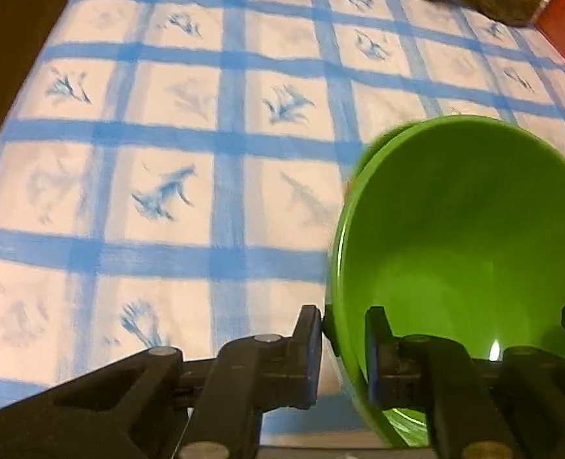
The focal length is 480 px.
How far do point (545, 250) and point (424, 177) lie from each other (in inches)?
2.83

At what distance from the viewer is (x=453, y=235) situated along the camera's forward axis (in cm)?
21.4

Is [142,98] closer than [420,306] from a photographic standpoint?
No

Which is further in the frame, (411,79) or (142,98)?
(411,79)

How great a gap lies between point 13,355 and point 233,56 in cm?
36.5

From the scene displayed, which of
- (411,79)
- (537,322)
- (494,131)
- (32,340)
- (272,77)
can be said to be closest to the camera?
(494,131)

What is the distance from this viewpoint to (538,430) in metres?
0.070

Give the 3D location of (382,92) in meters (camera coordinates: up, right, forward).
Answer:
(0.151, 0.109, 0.510)

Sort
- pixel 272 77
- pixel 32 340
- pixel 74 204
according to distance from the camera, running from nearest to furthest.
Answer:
pixel 32 340 → pixel 74 204 → pixel 272 77

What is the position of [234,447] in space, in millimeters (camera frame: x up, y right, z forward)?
(-32, -8, 66)

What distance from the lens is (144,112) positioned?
1.419ft

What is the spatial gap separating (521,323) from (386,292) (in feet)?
0.232

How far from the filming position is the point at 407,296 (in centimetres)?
21.0

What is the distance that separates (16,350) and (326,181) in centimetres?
29.4

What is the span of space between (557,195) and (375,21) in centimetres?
47.8

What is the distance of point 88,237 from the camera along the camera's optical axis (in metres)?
0.356

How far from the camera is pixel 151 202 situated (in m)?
0.384

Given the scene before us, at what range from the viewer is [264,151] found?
434 mm

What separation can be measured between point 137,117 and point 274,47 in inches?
7.21

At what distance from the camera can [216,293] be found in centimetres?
35.4

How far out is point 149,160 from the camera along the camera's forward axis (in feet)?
1.326

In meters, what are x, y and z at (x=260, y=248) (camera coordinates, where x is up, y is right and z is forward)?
(-0.015, -0.018, 0.380)

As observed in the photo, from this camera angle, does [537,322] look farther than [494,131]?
Yes
